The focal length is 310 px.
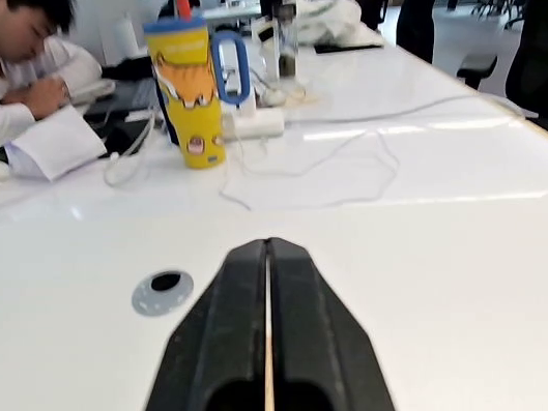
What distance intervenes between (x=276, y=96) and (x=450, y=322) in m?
0.601

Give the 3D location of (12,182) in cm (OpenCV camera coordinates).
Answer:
(-44.3, -3.9, 51.8)

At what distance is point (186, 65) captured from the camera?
1.395ft

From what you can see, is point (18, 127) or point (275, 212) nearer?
point (275, 212)

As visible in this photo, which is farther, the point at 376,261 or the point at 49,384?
the point at 376,261

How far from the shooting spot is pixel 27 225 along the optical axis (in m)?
0.408

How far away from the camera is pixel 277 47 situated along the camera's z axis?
93.9 centimetres

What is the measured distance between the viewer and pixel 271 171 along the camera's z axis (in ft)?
1.583

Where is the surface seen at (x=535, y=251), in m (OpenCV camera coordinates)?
(0.249, 0.044, 0.311)

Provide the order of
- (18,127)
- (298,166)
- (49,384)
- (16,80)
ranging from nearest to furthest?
(49,384), (298,166), (18,127), (16,80)

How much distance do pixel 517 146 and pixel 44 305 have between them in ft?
2.093

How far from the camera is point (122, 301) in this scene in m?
0.288

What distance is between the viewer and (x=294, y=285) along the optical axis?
69mm

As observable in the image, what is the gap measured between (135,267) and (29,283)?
0.113 meters

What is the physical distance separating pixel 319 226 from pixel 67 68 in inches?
43.49

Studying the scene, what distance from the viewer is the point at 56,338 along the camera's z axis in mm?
258

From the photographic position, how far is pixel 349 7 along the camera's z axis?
1.240 m

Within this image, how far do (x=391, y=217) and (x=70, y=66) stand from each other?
1.162 meters

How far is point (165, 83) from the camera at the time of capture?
1.450ft

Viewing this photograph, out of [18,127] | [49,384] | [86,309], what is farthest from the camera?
[18,127]

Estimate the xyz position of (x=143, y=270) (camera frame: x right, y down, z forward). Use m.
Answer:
(-0.139, 0.069, 0.322)

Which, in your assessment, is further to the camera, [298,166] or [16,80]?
[16,80]
